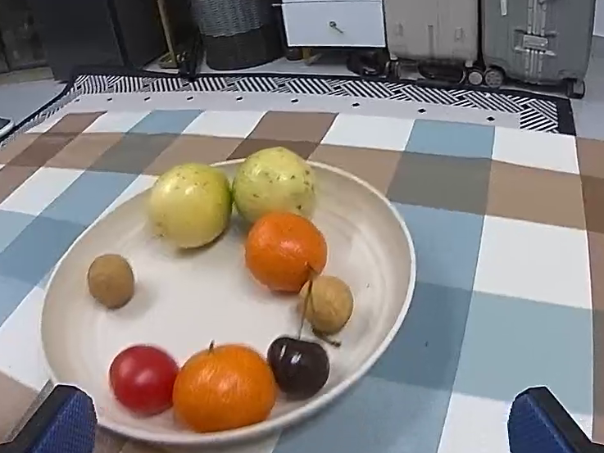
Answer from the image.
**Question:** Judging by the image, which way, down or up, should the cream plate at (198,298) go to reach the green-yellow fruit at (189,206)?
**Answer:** Up

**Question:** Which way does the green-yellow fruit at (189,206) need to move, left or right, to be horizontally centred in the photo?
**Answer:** Right

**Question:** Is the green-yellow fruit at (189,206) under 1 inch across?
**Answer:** No

